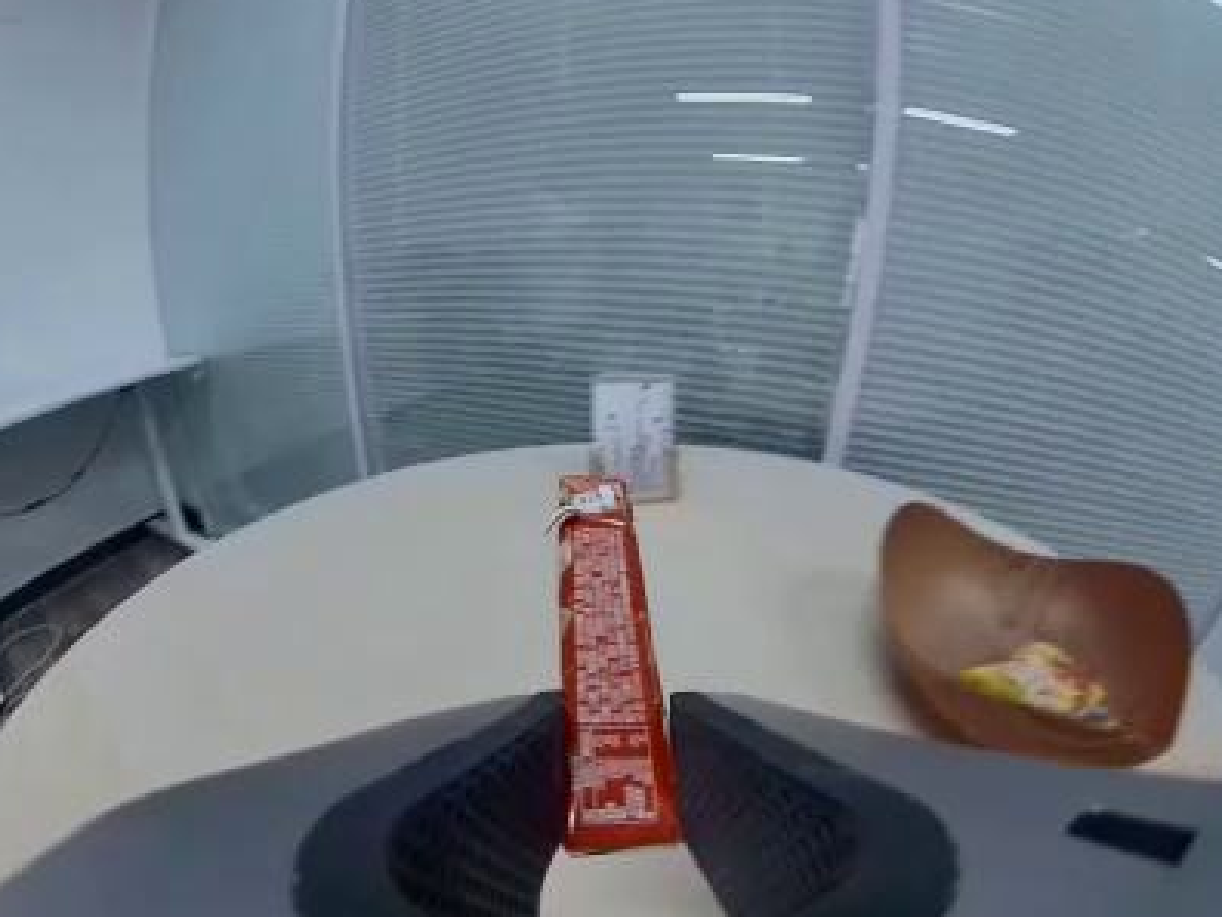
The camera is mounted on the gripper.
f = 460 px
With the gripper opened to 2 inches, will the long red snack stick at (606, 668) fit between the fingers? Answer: Yes.
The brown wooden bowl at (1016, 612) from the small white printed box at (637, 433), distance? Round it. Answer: Approx. 41 centimetres.
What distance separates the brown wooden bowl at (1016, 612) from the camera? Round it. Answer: Approx. 30 centimetres.
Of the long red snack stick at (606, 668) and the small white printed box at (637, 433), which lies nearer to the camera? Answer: The long red snack stick.
